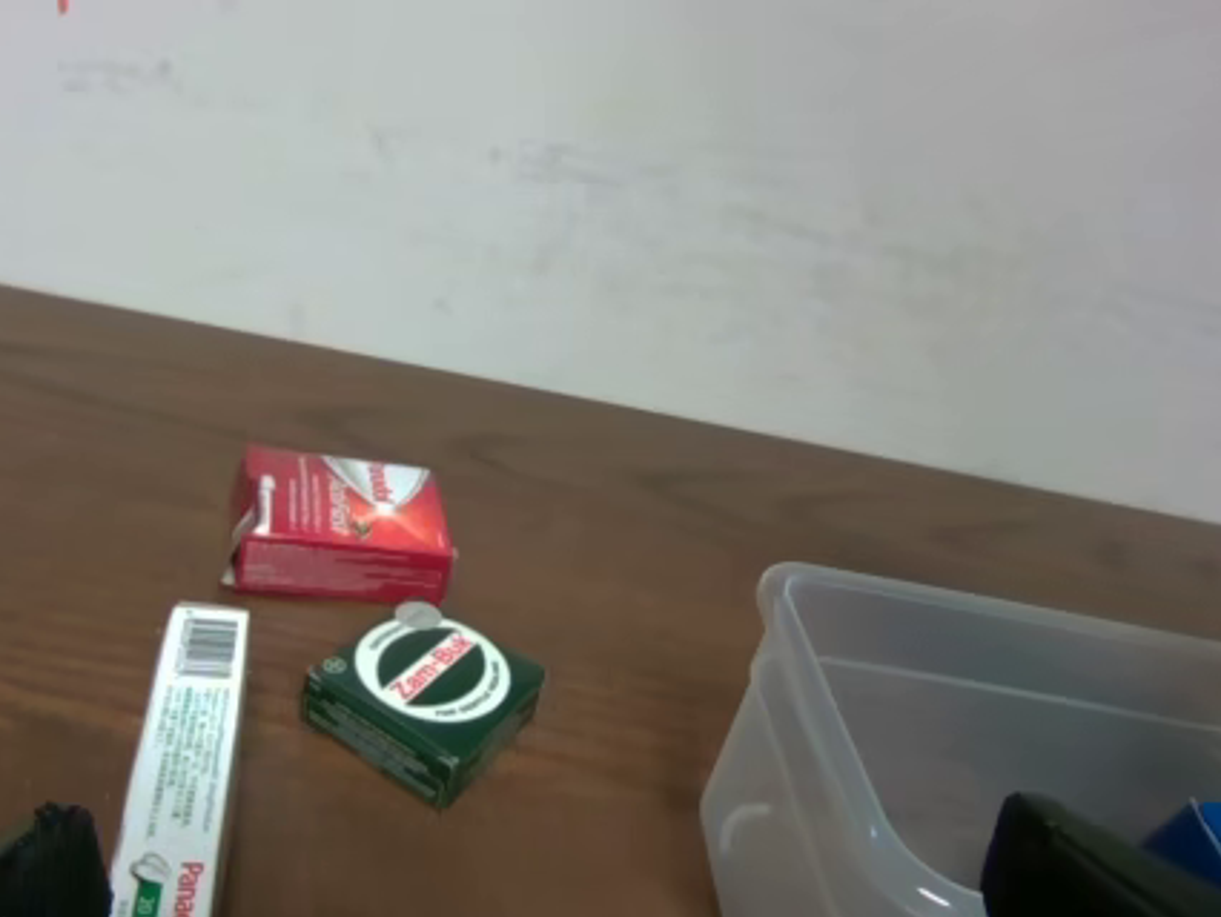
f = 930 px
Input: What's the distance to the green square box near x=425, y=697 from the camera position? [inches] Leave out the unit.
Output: 13
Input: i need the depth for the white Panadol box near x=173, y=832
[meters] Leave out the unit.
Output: 0.22
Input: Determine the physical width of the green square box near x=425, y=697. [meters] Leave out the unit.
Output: 0.06
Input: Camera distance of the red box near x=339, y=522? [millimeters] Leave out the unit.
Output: 385
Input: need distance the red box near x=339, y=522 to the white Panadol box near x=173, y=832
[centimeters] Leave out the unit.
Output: 18
